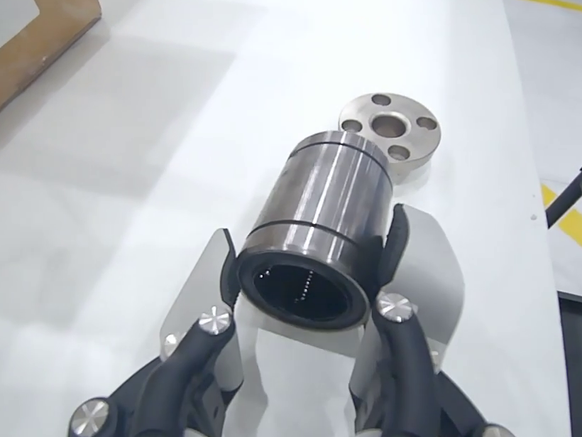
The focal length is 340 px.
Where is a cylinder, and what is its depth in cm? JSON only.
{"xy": [308, 261], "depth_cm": 10.4}
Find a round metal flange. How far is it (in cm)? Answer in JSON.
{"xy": [399, 125], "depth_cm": 18.8}
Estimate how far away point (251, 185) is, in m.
0.196
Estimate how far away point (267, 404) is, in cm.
13.8
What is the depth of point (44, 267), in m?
0.170
